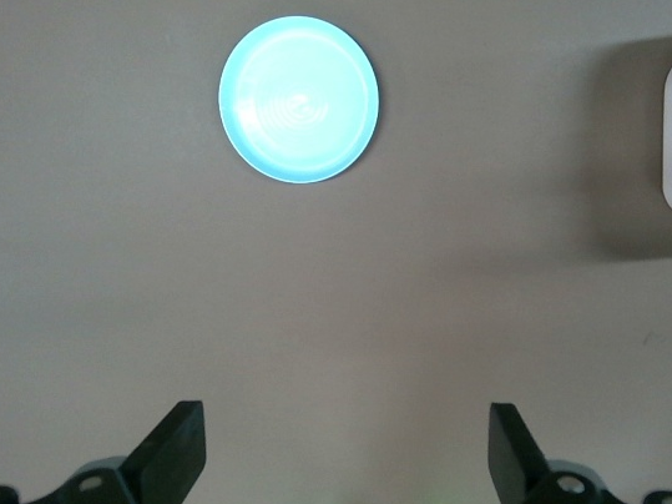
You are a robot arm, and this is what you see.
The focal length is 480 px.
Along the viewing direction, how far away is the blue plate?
56.2 centimetres
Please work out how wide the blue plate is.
18.4 centimetres
